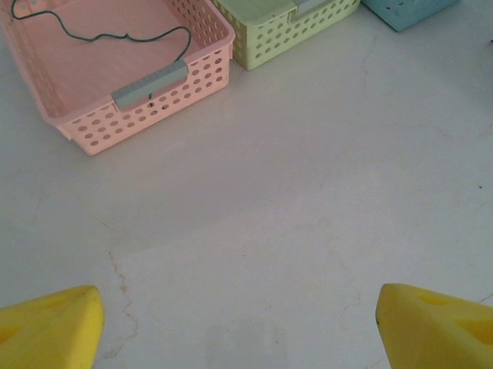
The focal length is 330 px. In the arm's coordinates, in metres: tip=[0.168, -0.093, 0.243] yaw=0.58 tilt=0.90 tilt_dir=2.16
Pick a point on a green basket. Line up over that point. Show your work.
Green basket: at (277, 26)
Going straight down, the gripper lands at: (244, 325)
Offset right in the picture ≈ 0.045 m
Offset up in the picture ≈ 0.313 m
Picture right, in the arm's axes = (cos(yaw), sin(yaw)) = (cos(0.58), sin(0.58)) = (0.836, 0.548)
Picture up, in the arm's axes = (-sin(yaw), cos(yaw)) = (-0.548, 0.836)
Move = offset right × picture right + offset up × picture up = 0.045 × (0.836, 0.548) + 0.313 × (-0.548, 0.836) = (-0.134, 0.286) m
Target = tip + move = (0.168, -0.093) + (-0.134, 0.286) = (0.034, 0.193) m
Length of the move = √((-0.134)² + 0.286²) = 0.316 m
Already lined up (within 0.02 m)? 0.316 ≥ 0.02, so no
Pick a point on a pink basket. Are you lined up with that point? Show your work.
Pink basket: at (92, 89)
Going straight down, the gripper lands at: (244, 325)
Offset right in the picture ≈ -0.188 m
Offset up in the picture ≈ 0.275 m
Picture right, in the arm's axes = (cos(yaw), sin(yaw)) = (cos(0.58), sin(0.58)) = (0.836, 0.548)
Picture up, in the arm's axes = (-sin(yaw), cos(yaw)) = (-0.548, 0.836)
Move = offset right × picture right + offset up × picture up = -0.188 × (0.836, 0.548) + 0.275 × (-0.548, 0.836) = (-0.308, 0.127) m
Target = tip + move = (0.168, -0.093) + (-0.308, 0.127) = (-0.140, 0.034) m
Length of the move = √((-0.308)² + 0.127²) = 0.333 m
Lined up (within 0.02 m)? 0.333 ≥ 0.02, so no
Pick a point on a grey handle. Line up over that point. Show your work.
Grey handle: at (138, 90)
Going straight down, the gripper lands at: (244, 325)
Offset right in the picture ≈ -0.097 m
Offset up in the picture ≈ 0.204 m
Picture right, in the arm's axes = (cos(yaw), sin(yaw)) = (cos(0.58), sin(0.58)) = (0.836, 0.548)
Picture up, in the arm's axes = (-sin(yaw), cos(yaw)) = (-0.548, 0.836)
Move = offset right × picture right + offset up × picture up = -0.097 × (0.836, 0.548) + 0.204 × (-0.548, 0.836) = (-0.193, 0.117) m
Target = tip + move = (0.168, -0.093) + (-0.193, 0.117) = (-0.025, 0.024) m
Length of the move = √((-0.193)² + 0.117²) = 0.226 m
Already lined up (within 0.02 m)? 0.226 ≥ 0.02, so no
